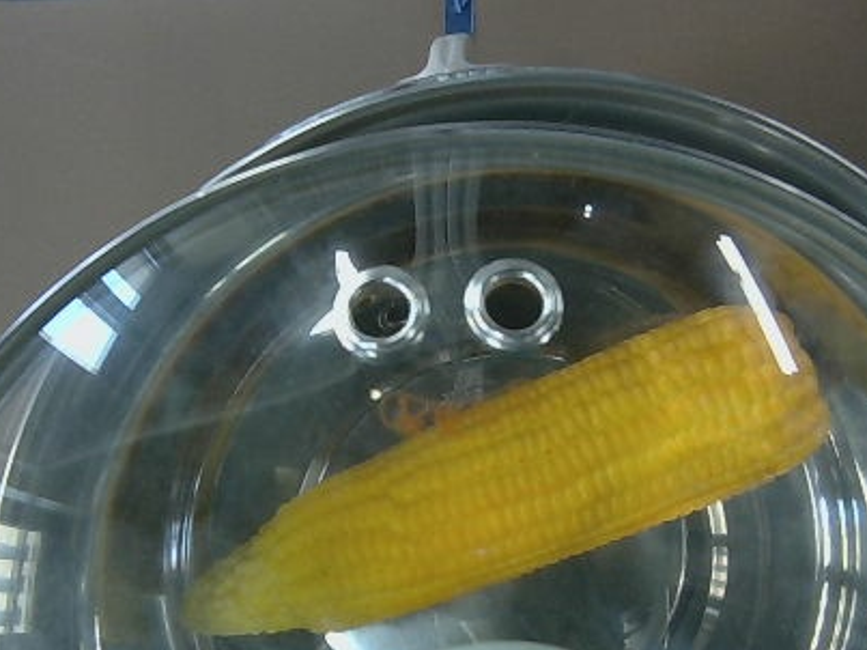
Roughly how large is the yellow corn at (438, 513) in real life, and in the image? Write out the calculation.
Actual span: about 17.1 cm
Edge pixels: (186, 614), (810, 365)
Span in the image = sqrt((810 - 186)^2 + (614 - 365)^2) = 672 px
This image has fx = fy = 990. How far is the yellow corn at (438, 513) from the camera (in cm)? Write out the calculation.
Distance = focal length * actual span / span in the image = 990 * 17.1 / 672 = 25.2 cm
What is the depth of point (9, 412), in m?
0.201
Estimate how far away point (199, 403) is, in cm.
24.1
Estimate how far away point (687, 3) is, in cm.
33.9
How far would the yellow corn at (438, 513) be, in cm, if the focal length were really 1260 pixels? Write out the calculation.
Distance = focal length * actual span / span in the image = 1260 * 17.1 / 672 = 32.1 cm
